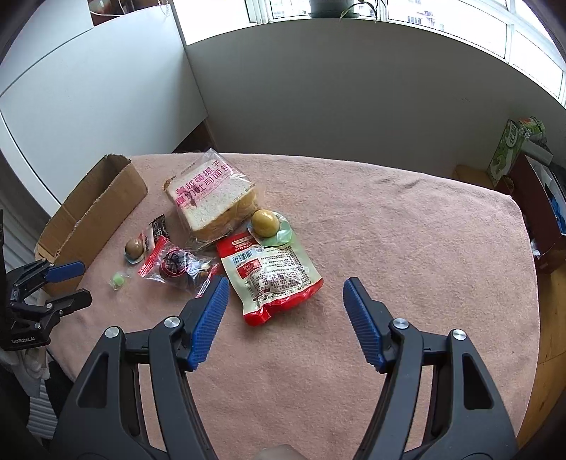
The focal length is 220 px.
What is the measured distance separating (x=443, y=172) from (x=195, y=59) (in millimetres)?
985

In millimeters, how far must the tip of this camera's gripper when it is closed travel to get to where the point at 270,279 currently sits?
49

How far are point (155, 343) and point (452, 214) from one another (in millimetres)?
283

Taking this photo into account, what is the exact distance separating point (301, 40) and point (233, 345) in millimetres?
692

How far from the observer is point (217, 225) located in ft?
0.681

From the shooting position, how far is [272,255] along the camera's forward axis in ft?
0.651

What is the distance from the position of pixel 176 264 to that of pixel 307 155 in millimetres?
702

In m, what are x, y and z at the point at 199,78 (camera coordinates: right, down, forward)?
(-0.307, -0.530, 0.623)

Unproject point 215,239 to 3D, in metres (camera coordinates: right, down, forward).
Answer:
(-0.068, 0.016, 0.210)

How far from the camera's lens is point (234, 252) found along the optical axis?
20.9 cm

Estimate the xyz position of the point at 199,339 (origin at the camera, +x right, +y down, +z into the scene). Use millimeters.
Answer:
(-32, 44, 69)

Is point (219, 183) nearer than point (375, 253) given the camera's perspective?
No

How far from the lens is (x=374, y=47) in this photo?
0.406 meters

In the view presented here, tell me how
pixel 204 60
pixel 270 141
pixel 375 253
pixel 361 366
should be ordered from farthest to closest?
pixel 270 141 > pixel 204 60 > pixel 375 253 > pixel 361 366

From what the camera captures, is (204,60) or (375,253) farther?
(204,60)

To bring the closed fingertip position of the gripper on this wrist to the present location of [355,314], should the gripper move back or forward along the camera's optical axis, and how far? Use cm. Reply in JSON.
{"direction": "back", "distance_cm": 4.4}

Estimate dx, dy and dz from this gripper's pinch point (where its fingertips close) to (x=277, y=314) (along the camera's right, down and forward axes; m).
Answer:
(-0.006, 0.040, 0.043)

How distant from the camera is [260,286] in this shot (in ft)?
0.562

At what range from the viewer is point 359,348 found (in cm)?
14.4

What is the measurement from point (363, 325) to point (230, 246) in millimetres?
164

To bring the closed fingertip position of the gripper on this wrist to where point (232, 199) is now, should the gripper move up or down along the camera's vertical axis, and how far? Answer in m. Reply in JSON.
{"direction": "up", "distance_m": 0.060}

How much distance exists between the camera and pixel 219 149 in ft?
2.936

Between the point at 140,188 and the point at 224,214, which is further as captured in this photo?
the point at 140,188

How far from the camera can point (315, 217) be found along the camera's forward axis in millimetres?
226

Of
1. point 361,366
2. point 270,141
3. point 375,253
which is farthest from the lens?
point 270,141

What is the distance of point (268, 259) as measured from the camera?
19.3cm
